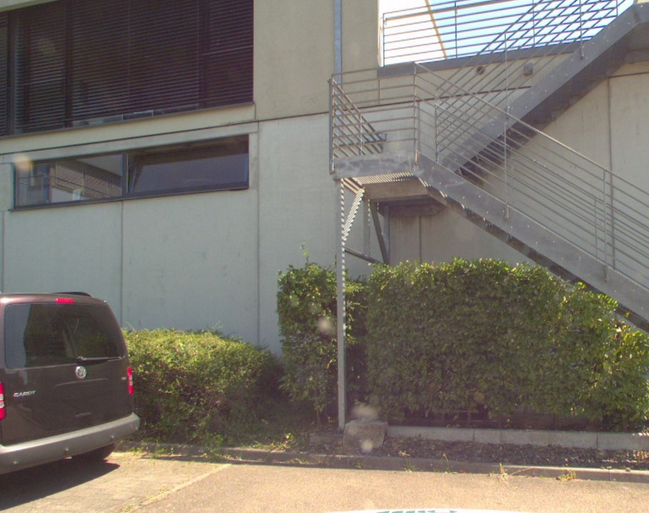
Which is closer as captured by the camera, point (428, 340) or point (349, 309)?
point (428, 340)

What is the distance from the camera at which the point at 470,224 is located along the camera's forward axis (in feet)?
25.8

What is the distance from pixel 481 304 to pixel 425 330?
70 cm

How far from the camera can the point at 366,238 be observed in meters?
7.80

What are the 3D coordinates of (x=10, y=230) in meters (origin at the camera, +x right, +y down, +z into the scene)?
(-6.12, -0.44, 11.60)

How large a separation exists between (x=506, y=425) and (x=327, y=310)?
8.51 ft

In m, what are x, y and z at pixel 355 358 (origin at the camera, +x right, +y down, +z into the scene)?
(0.45, 1.35, 6.86)

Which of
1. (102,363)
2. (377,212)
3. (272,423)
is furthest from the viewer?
(377,212)

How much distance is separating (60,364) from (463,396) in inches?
157

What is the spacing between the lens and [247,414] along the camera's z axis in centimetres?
674

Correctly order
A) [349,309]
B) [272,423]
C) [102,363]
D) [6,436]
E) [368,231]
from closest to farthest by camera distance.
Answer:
[6,436] → [102,363] → [272,423] → [349,309] → [368,231]

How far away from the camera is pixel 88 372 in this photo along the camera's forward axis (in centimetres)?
533

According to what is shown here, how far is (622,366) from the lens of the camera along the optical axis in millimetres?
4856

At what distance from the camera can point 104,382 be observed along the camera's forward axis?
213 inches

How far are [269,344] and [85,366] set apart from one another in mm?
3888

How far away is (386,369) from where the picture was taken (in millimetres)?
5823

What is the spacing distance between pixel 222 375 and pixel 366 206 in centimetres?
295

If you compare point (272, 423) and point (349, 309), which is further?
point (349, 309)

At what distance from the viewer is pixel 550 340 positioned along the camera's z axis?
5081 mm

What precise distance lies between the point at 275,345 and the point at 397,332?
3.60 meters

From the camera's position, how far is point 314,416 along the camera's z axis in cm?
670

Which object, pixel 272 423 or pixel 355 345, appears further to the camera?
pixel 355 345

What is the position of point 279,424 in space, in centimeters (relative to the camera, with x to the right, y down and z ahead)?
(-53, 209, 646)
